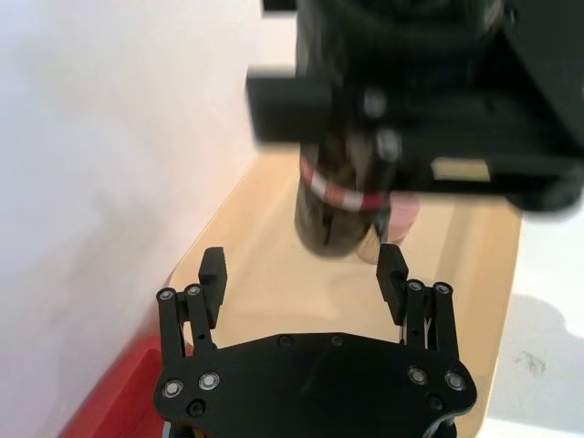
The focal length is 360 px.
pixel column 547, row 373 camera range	0.33 m
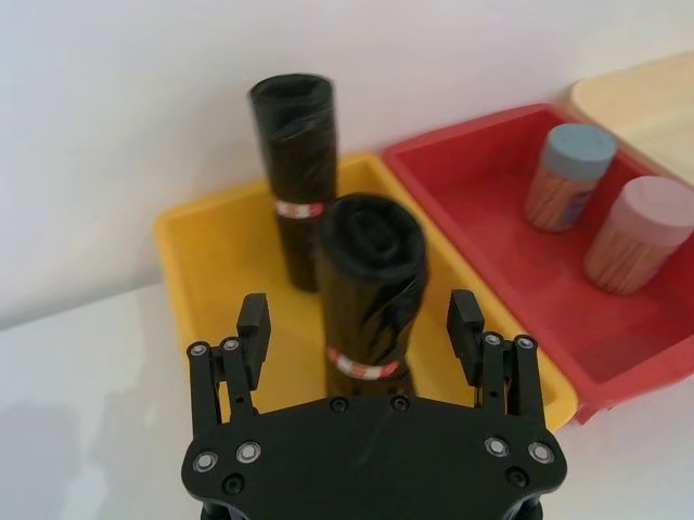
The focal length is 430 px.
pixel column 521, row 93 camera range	0.40 m
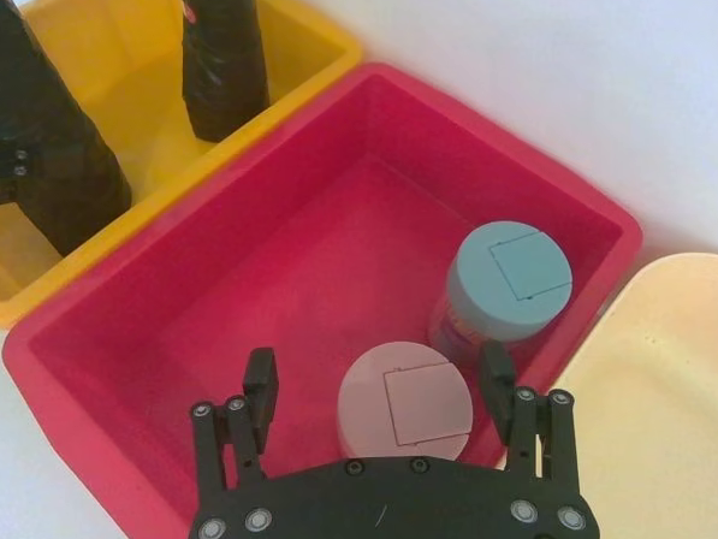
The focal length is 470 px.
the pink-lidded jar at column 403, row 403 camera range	0.17 m
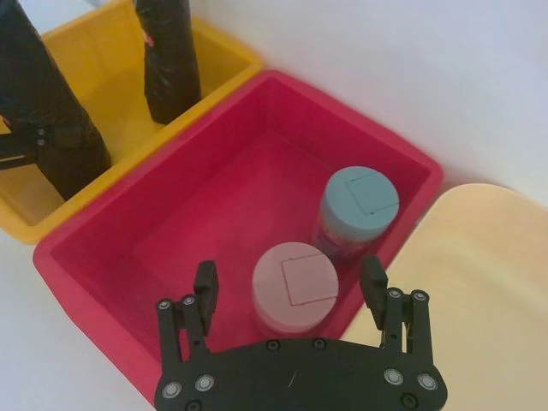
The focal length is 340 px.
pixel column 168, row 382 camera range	0.10 m
